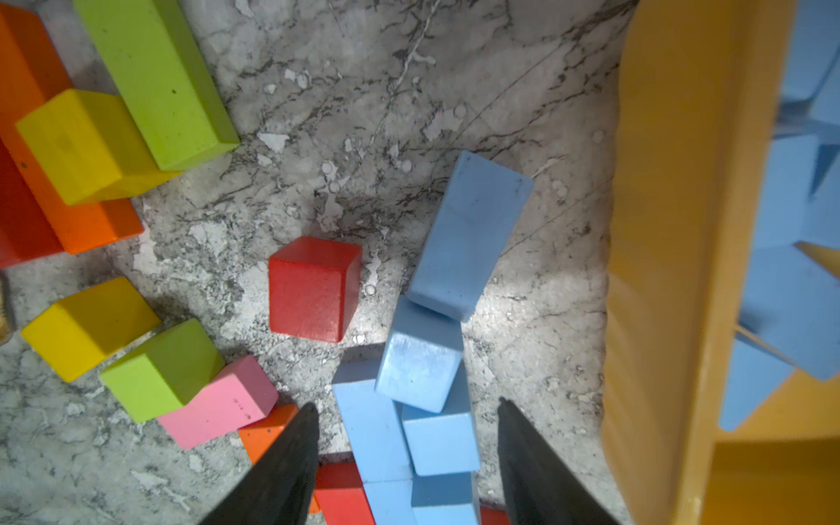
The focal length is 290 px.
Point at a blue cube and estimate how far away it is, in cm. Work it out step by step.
Position in the image: (444, 496)
Edge pixels: (411, 498), (478, 498)
Size in the image = 478 - 411 = 67 px
Actual size ~ 3.2 cm
Distance from the camera = focal length * actual size / size in the image = 290 * 3.2 / 67 = 13.9 cm
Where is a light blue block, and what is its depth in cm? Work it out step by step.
Position in the image: (441, 440)
Edge pixels: (403, 427), (473, 416)
Size in the image = sqrt((473 - 403)**2 + (427 - 416)**2) = 71 px
Actual size ~ 3.1 cm
Distance from the camera = focal length * actual size / size in the image = 290 * 3.1 / 71 = 12.7 cm
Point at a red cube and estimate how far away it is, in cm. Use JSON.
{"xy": [313, 268], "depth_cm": 10.9}
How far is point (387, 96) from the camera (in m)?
0.118
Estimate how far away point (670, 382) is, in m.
0.079
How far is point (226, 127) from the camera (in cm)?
12.2
